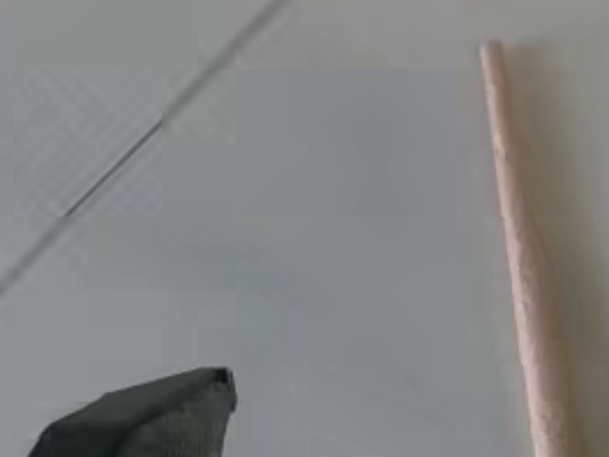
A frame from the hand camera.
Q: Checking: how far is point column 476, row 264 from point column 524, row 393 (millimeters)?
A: About 23mm, straight-line.
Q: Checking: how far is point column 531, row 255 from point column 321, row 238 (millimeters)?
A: About 36mm, straight-line.
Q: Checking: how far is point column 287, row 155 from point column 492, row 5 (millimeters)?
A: About 47mm, straight-line.
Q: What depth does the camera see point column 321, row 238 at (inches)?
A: I'd say 6in.
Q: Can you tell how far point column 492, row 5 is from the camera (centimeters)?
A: Point column 492, row 5 sits about 17cm away.
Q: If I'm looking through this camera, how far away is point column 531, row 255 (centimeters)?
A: 14cm, roughly.
